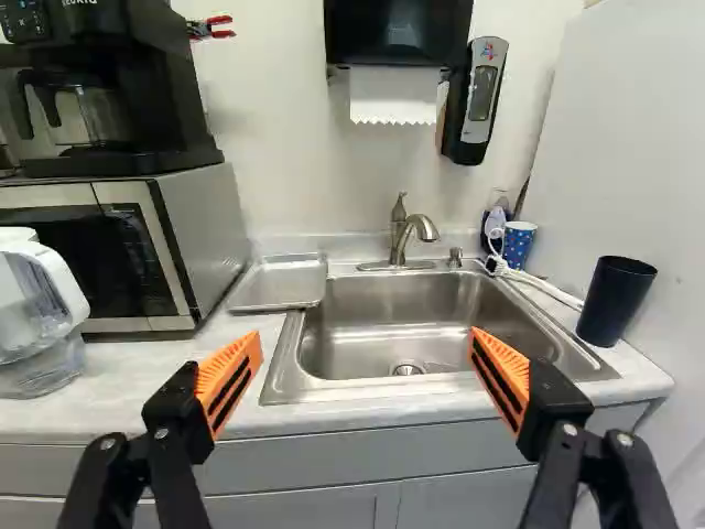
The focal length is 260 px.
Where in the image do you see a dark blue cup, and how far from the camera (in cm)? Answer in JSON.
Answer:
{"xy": [617, 300], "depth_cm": 47.6}

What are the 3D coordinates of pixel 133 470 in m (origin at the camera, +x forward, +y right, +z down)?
(0.102, -0.092, 0.078)

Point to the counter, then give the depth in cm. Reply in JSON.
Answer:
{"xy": [320, 418], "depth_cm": 40.4}

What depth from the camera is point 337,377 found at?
0.724 meters

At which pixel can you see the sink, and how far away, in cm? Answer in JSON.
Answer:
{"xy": [409, 319], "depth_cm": 87.4}

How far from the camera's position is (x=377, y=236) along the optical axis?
91.1 cm

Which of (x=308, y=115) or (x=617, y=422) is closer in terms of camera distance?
(x=617, y=422)

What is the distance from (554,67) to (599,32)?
18.3 cm

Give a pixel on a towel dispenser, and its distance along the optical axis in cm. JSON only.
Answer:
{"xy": [397, 33], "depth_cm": 51.4}

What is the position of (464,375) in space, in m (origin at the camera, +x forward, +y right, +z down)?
(0.465, 0.179, 0.178)

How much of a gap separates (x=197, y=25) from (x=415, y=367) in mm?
989

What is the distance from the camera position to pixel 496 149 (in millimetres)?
832

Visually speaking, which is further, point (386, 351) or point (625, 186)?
point (386, 351)

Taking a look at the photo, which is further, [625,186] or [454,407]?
[625,186]

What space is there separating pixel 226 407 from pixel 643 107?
807mm

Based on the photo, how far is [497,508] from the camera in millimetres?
593

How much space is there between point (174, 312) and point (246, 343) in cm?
46.8

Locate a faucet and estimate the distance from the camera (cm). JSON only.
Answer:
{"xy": [405, 235], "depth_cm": 76.0}

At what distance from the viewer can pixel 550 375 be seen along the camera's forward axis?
0.411 ft

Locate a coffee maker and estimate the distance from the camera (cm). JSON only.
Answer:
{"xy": [104, 87], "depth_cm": 48.6}

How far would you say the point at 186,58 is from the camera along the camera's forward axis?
1.777ft

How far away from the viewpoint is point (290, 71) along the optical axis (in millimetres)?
696

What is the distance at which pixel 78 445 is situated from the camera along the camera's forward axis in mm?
386
